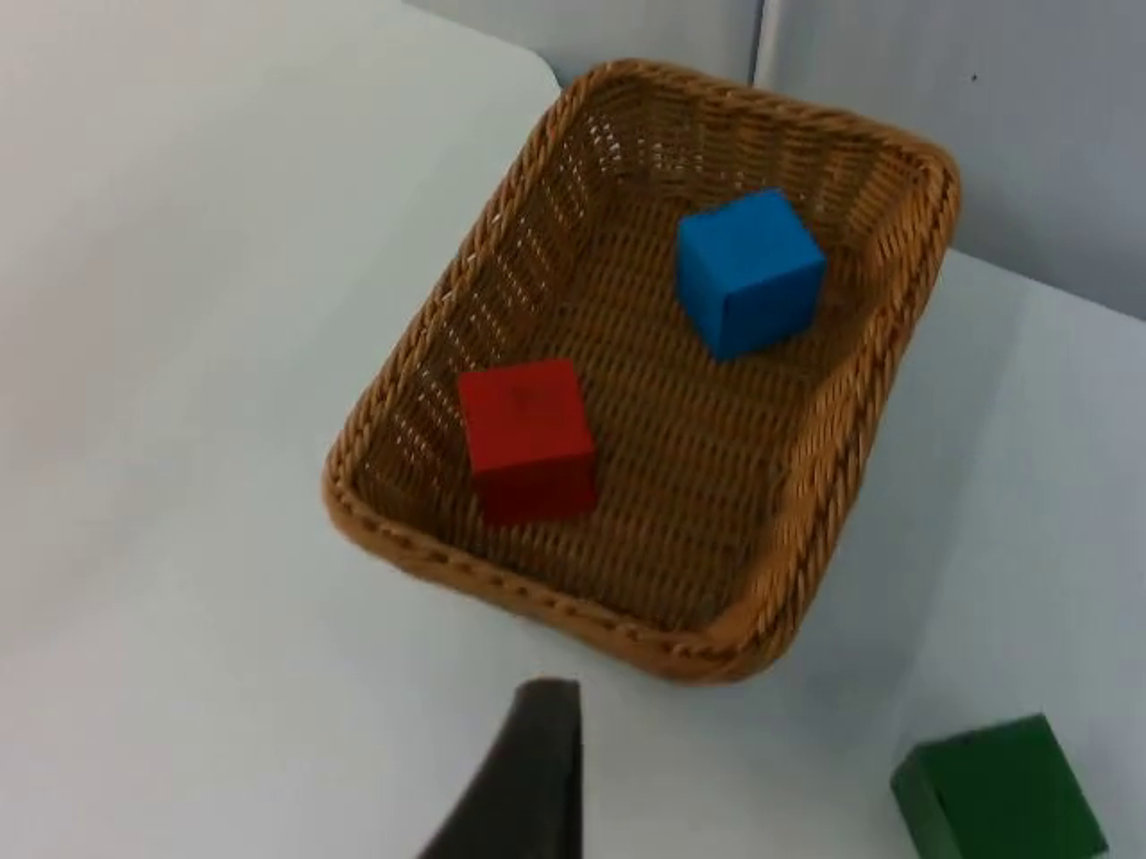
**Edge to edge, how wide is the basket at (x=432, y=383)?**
Approx. 197 mm.

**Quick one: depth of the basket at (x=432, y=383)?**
Approx. 470 mm.

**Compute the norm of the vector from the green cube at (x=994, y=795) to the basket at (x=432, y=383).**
Approx. 269 mm.

